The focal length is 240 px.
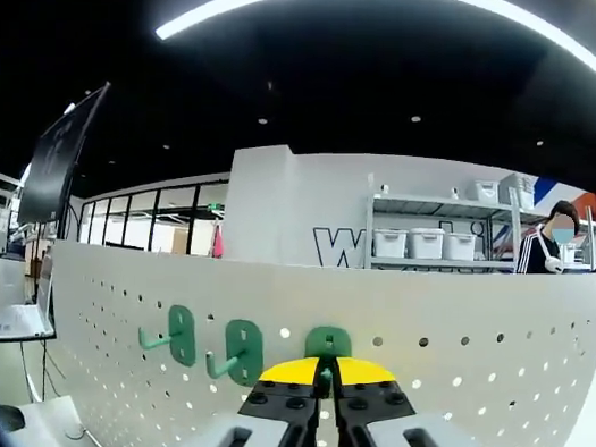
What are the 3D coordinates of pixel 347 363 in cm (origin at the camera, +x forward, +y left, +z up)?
(9.7, -2.2, -6.6)

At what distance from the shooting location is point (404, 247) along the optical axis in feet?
6.26

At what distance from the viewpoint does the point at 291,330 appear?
0.12 meters

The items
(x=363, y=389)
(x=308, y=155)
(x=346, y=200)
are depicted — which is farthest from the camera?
(x=308, y=155)

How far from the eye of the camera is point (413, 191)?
2.45m

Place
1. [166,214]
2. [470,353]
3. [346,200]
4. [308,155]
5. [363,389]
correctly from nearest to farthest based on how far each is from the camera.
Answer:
[363,389], [470,353], [346,200], [308,155], [166,214]

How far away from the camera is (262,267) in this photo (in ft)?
0.44

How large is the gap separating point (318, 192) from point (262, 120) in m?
1.06

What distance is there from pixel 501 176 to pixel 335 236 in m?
2.30

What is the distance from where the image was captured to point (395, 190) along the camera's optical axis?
2.52 m

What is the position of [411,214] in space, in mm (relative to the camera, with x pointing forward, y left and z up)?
(2371, -1208, 108)

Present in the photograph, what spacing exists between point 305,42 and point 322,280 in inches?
83.91

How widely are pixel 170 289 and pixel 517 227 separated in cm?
255.8

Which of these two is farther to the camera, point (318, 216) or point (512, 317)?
point (318, 216)

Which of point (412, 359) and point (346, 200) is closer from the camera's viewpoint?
point (412, 359)

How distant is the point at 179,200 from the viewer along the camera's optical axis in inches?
153.98

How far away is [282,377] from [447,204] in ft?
7.70

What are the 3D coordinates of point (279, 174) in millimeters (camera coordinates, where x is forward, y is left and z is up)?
(2756, 215, 575)

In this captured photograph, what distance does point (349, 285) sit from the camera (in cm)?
12.0

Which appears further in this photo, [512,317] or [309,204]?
[309,204]

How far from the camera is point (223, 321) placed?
0.14 meters

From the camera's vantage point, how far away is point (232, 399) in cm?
12.3

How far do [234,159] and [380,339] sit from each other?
10.258 ft
